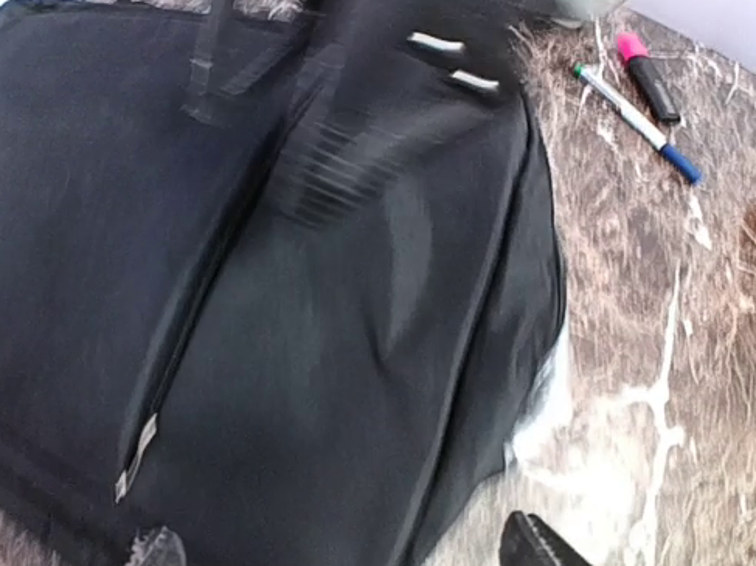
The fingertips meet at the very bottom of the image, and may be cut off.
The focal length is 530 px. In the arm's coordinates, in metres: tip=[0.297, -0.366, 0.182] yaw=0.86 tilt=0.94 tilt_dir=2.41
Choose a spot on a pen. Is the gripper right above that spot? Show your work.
Pen: pixel (590, 78)
Going straight down, the gripper lands at: (336, 547)
Gap right in the image ≈ 0.218 m
Gap up in the image ≈ 0.332 m
Image right, in the arm's axes = (cos(yaw), sin(yaw)) = (cos(0.86), sin(0.86)) = (0.652, 0.758)
Image up, in the arm's axes = (-sin(yaw), cos(yaw)) = (-0.758, 0.652)
Move = gap right × image right + gap up × image up = 0.218 × (0.652, 0.758) + 0.332 × (-0.758, 0.652) = (-0.110, 0.382) m
Target = tip + move = (0.297, -0.366) + (-0.110, 0.382) = (0.187, 0.016) m
Length of the move = √((-0.110)² + 0.382²) = 0.398 m
Lined up (within 0.02 m)? 0.398 ≥ 0.02, so no
